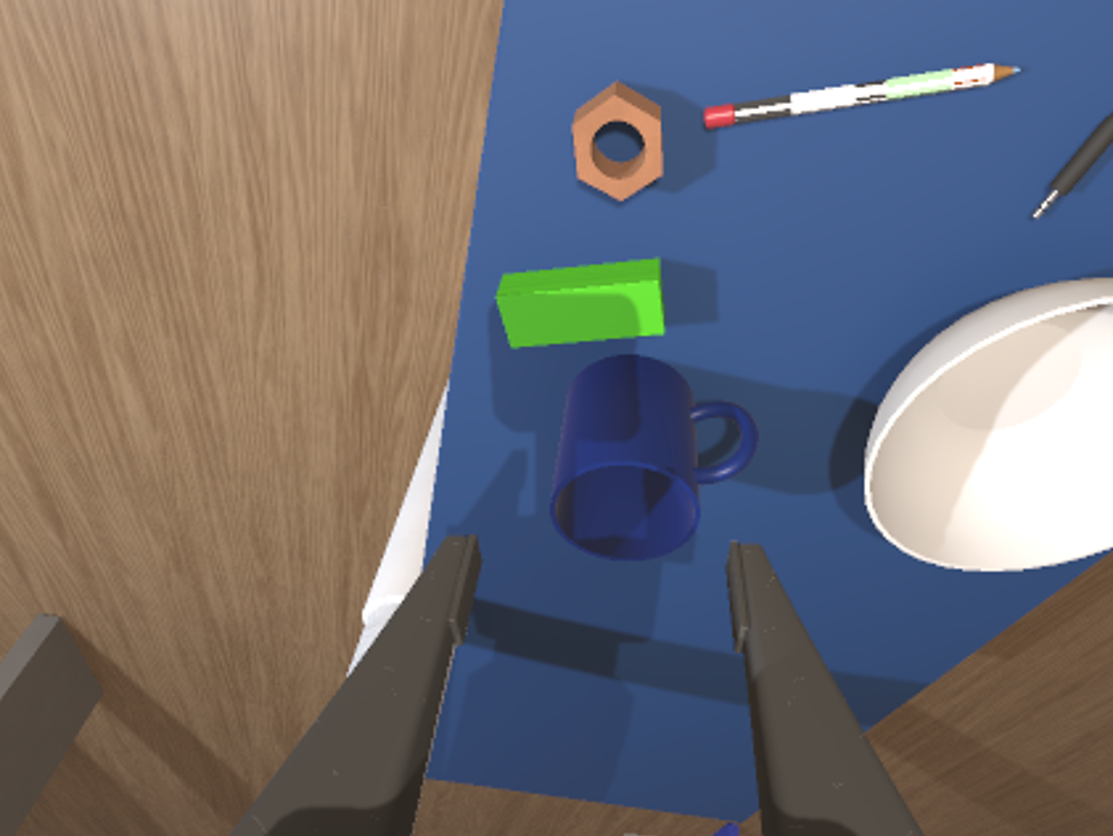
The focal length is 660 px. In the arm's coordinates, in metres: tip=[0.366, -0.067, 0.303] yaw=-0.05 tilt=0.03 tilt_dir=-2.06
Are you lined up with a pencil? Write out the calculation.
Pencil: pixel (857, 93)
Where the gripper would land: (635, 148)
Error right in the picture ≈ 0.096 m
Error up in the picture ≈ 0.029 m
Picture right, in the arm's axes = (cos(yaw), sin(yaw)) = (cos(-0.05), sin(-0.05)) = (0.999, -0.050)
Picture up, in the arm's axes = (-sin(yaw), cos(yaw)) = (0.050, 0.999)
Move = error right × picture right + error up × picture up = 0.096 × (0.999, -0.050) + 0.029 × (0.050, 0.999) = (0.097, 0.024) m
Target = tip + move = (0.366, -0.067) + (0.097, 0.024) = (0.463, -0.043) m
Distance to move = √(0.097² + 0.024²) = 0.100 m
Lined up (within 0.02 m)? 0.100 ≥ 0.02, so no
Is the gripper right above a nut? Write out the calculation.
Nut: pixel (604, 167)
Where the gripper would land: (635, 148)
Error right in the picture ≈ -0.014 m
Error up in the picture ≈ -0.004 m
Picture right, in the arm's axes = (cos(yaw), sin(yaw)) = (cos(-0.05), sin(-0.05)) = (0.999, -0.050)
Picture up, in the arm's axes = (-sin(yaw), cos(yaw)) = (0.050, 0.999)
Move = error right × picture right + error up × picture up = -0.014 × (0.999, -0.050) + (-0.004) × (0.050, 0.999) = (-0.014, -0.003) m
Target = tip + move = (0.366, -0.067) + (-0.014, -0.003) = (0.352, -0.070) m
Distance to move = √((-0.014)² + (-0.003)²) = 0.014 m
Lined up (within 0.02 m)? 0.014 < 0.02, so yes
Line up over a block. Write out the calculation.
Block: pixel (582, 302)
Where the gripper would land: (635, 148)
Error right in the picture ≈ -0.025 m
Error up in the picture ≈ -0.067 m
Picture right, in the arm's axes = (cos(yaw), sin(yaw)) = (cos(-0.05), sin(-0.05)) = (0.999, -0.050)
Picture up, in the arm's axes = (-sin(yaw), cos(yaw)) = (0.050, 0.999)
Move = error right × picture right + error up × picture up = -0.025 × (0.999, -0.050) + (-0.067) × (0.050, 0.999) = (-0.028, -0.066) m
Target = tip + move = (0.366, -0.067) + (-0.028, -0.066) = (0.338, -0.133) m
Distance to move = √((-0.028)² + (-0.066)²) = 0.072 m
Lined up already (within 0.02 m)? 0.072 ≥ 0.02, so no
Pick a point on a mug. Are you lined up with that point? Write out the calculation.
Mug: pixel (646, 432)
Where the gripper would land: (635, 148)
Error right in the picture ≈ 0.011 m
Error up in the picture ≈ -0.117 m
Picture right, in the arm's axes = (cos(yaw), sin(yaw)) = (cos(-0.05), sin(-0.05)) = (0.999, -0.050)
Picture up, in the arm's axes = (-sin(yaw), cos(yaw)) = (0.050, 0.999)
Move = error right × picture right + error up × picture up = 0.011 × (0.999, -0.050) + (-0.117) × (0.050, 0.999) = (0.005, -0.117) m
Target = tip + move = (0.366, -0.067) + (0.005, -0.117) = (0.371, -0.184) m
Distance to move = √(0.005² + (-0.117)²) = 0.117 m
Lined up (within 0.02 m)? 0.117 ≥ 0.02, so no
